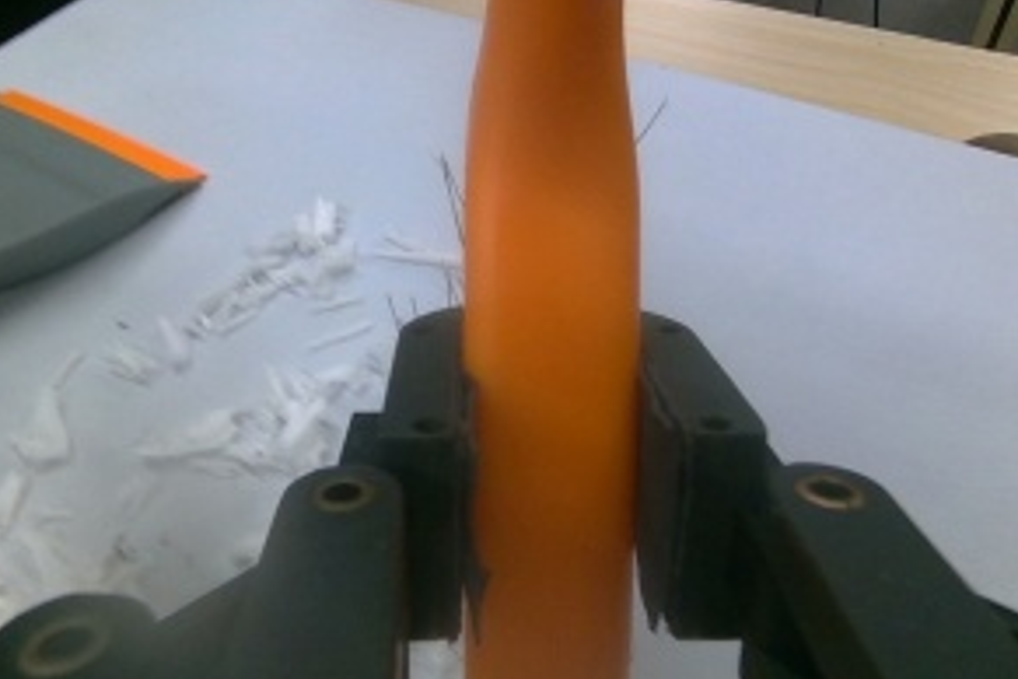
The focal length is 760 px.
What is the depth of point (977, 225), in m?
0.271
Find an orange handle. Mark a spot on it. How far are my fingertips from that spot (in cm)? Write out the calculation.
Where the fingertips would meet: at (531, 368), depth ~ 11.2 cm
Orange handle: at (550, 155), depth ~ 8.6 cm
Ahead = object depth - fingertip depth = 8.6 - 11.2 = -2.6 cm
Right of the fingertips ~ 0.0 cm
Down from the fingertips ~ -2.6 cm
Distance = sqrt(ahead**2 + right**2 + down**2) = sqrt((-2.6)**2 + 0.0**2 + (-2.6)**2) = 3.7 cm
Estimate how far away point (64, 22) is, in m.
0.494
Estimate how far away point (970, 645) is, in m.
0.051
